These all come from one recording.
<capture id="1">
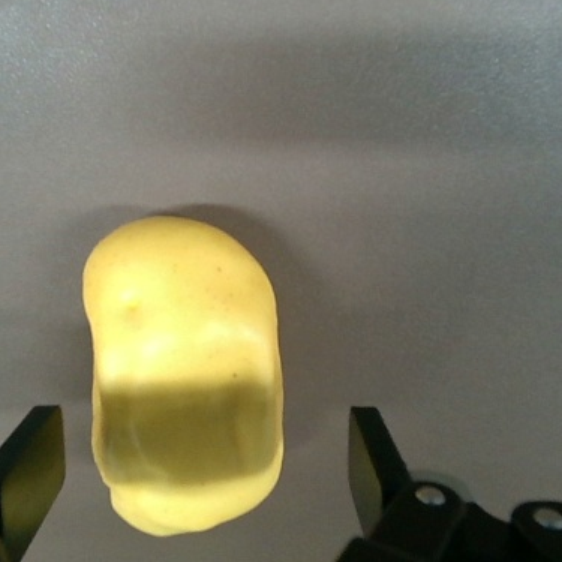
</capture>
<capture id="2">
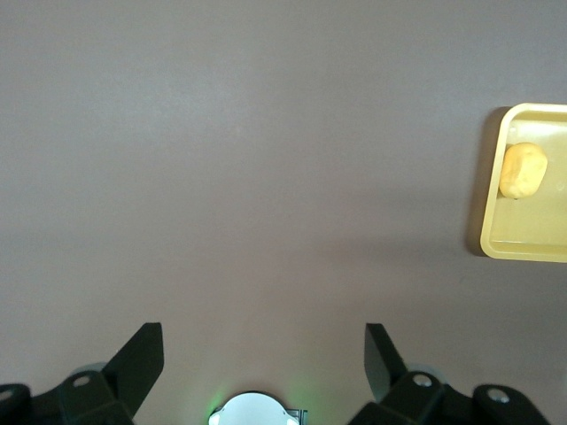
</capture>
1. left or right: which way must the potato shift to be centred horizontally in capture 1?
right
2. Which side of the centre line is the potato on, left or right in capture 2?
right
